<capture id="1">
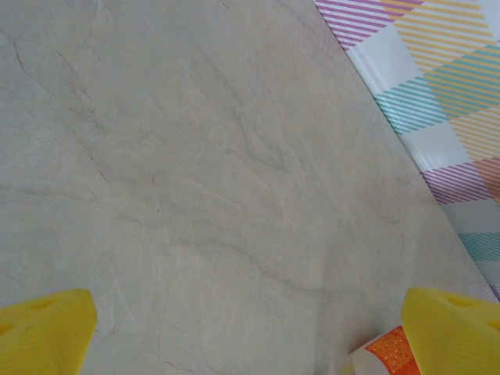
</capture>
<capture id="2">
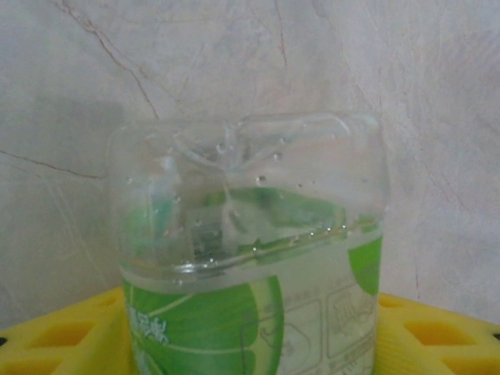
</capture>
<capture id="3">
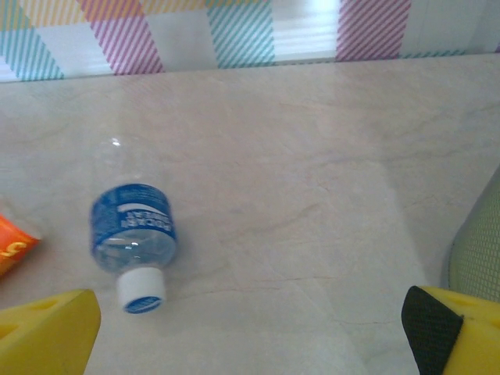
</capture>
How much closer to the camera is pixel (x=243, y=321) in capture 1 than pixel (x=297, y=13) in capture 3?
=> 0.093 metres
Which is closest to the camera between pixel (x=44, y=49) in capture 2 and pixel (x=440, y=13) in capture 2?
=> pixel (x=44, y=49) in capture 2
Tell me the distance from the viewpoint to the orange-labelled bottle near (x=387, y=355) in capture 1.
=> 0.352 metres
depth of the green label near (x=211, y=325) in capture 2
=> 0.054 metres
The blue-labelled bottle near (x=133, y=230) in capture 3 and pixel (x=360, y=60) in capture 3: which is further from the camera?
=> pixel (x=360, y=60) in capture 3
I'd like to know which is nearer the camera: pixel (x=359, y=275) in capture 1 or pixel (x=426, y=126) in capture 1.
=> pixel (x=359, y=275) in capture 1
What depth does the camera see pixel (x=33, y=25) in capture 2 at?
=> 0.076 metres
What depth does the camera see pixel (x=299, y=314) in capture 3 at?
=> 0.223 metres
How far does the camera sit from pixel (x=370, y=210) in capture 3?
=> 0.269 metres
